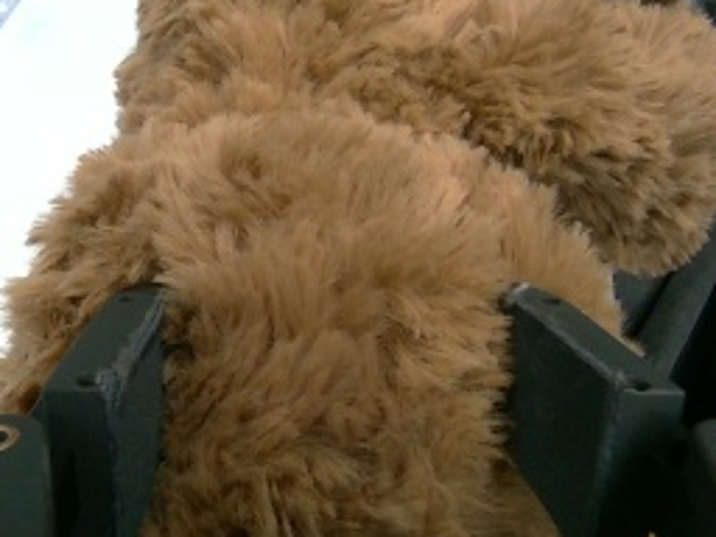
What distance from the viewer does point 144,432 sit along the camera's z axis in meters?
0.079

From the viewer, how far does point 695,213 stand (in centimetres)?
16.0

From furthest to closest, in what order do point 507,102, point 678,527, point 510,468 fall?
point 507,102
point 510,468
point 678,527

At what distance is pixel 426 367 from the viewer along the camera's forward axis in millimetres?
95

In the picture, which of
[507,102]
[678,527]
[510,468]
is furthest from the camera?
[507,102]

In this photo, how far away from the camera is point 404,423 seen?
0.092 metres

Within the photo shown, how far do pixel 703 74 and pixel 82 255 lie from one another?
0.499 ft

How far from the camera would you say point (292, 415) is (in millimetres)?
89

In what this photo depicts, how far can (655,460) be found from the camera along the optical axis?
0.251 feet

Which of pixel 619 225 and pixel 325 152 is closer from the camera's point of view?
pixel 325 152

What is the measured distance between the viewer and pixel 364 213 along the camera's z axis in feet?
0.346

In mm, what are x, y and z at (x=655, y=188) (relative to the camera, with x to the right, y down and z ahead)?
(68, -18, 151)

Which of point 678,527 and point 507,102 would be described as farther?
point 507,102

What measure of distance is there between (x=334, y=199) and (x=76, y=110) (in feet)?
0.675

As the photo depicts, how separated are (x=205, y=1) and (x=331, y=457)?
12.7cm

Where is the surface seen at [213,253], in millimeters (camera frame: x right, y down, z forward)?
(-24, -3, 99)

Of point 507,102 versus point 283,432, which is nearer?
point 283,432

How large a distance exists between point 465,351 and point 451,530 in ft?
0.087

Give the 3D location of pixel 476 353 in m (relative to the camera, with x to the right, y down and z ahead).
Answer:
(0.018, 0.013, 0.098)

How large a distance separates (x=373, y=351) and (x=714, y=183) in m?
0.110

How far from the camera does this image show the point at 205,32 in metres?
0.154

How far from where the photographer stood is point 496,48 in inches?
6.12

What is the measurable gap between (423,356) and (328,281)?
1.9 cm
